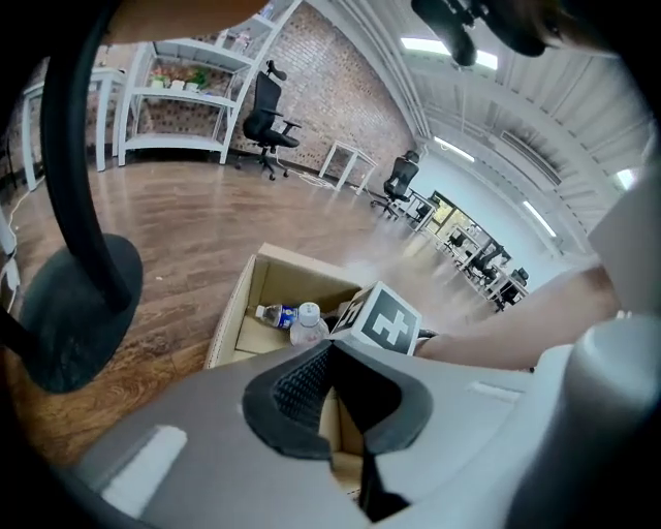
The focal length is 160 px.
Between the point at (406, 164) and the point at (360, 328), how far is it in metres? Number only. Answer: 3.04
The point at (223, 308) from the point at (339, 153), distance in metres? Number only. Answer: 3.41
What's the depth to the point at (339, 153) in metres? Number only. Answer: 2.79
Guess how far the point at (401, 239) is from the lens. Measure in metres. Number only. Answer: 2.00
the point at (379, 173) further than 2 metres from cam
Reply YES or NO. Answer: YES.
